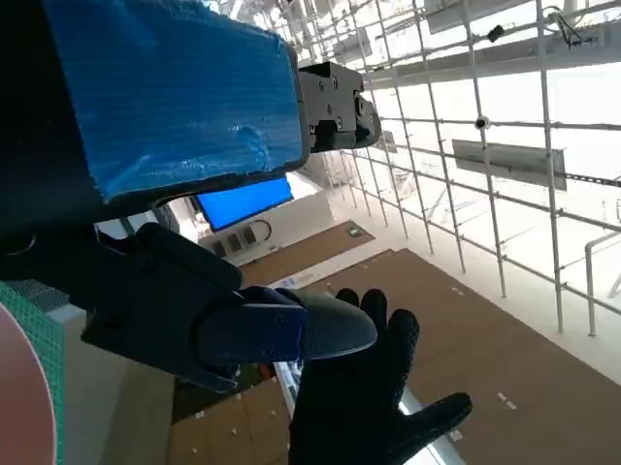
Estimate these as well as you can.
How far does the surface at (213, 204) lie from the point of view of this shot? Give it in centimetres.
143.0 centimetres
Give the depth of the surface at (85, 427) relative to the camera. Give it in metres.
1.654 metres
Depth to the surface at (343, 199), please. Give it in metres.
5.430 metres
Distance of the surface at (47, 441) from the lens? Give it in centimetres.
27.4 centimetres
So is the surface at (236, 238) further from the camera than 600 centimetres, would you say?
nope
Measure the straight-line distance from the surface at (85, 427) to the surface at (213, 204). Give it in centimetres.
116.8 centimetres
